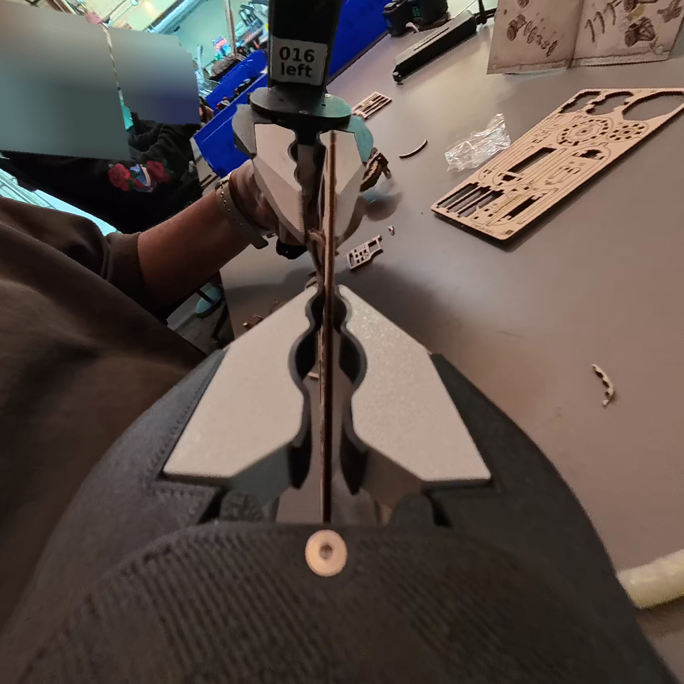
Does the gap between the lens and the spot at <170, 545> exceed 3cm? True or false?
True.
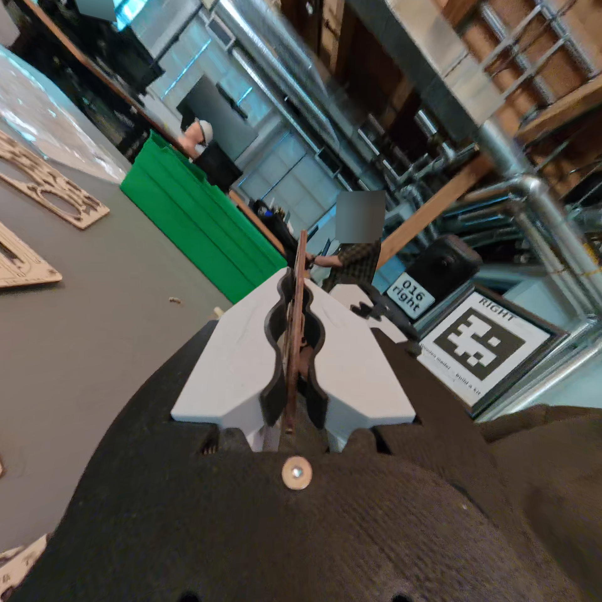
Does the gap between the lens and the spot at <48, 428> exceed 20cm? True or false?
False.
